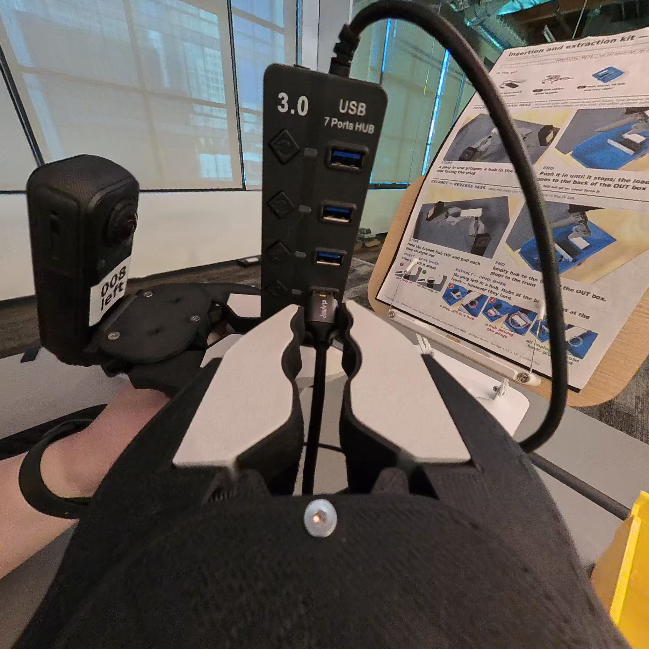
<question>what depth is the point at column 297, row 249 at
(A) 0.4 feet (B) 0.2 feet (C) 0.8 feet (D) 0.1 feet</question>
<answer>(A)</answer>
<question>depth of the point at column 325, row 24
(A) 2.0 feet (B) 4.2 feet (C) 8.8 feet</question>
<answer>(C)</answer>
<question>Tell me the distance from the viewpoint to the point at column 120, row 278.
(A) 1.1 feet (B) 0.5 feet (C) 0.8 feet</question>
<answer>(B)</answer>
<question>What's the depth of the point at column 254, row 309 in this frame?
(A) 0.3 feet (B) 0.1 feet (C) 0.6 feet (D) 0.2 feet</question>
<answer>(C)</answer>
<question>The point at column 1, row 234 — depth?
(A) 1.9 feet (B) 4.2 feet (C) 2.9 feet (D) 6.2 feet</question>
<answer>(D)</answer>
